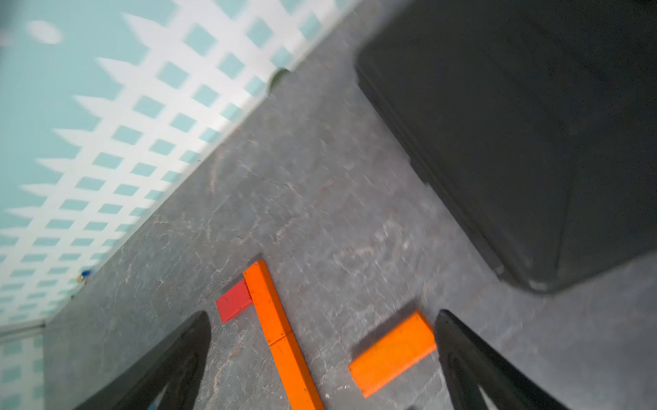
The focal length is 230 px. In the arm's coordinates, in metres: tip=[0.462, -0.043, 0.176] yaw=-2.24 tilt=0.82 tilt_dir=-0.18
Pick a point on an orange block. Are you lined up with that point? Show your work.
Orange block: pixel (407, 345)
Spot straight below the gripper: (395, 286)
Error right in the picture ~ 0.010 m
Error up in the picture ~ -0.045 m
Picture right, in the arm's axes = (cos(yaw), sin(yaw)) = (cos(-2.24), sin(-2.24)) = (-0.620, -0.784)
Picture up, in the arm's axes = (-sin(yaw), cos(yaw)) = (0.784, -0.620)
Move = error right * picture right + error up * picture up = 0.010 * (-0.620, -0.784) + (-0.045) * (0.784, -0.620) = (-0.041, 0.020) m
Goal = tip + move = (0.462, -0.043) + (-0.041, 0.020) = (0.421, -0.023) m
Length of the move = sqrt((-0.041)**2 + 0.020**2) = 0.046 m
Lined up (within 0.02 m)? 0.046 >= 0.02, so no
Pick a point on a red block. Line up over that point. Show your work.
Red block: pixel (236, 301)
Spot straight below the gripper: (395, 286)
Error right in the picture ~ -0.205 m
Error up in the picture ~ -0.027 m
Picture right, in the arm's axes = (cos(yaw), sin(yaw)) = (cos(-2.24), sin(-2.24)) = (-0.620, -0.784)
Picture up, in the arm's axes = (-sin(yaw), cos(yaw)) = (0.784, -0.620)
Move = error right * picture right + error up * picture up = -0.205 * (-0.620, -0.784) + (-0.027) * (0.784, -0.620) = (0.106, 0.177) m
Goal = tip + move = (0.462, -0.043) + (0.106, 0.177) = (0.568, 0.134) m
Length of the move = sqrt(0.106**2 + 0.177**2) = 0.206 m
Already lined up (within 0.02 m)? 0.206 >= 0.02, so no
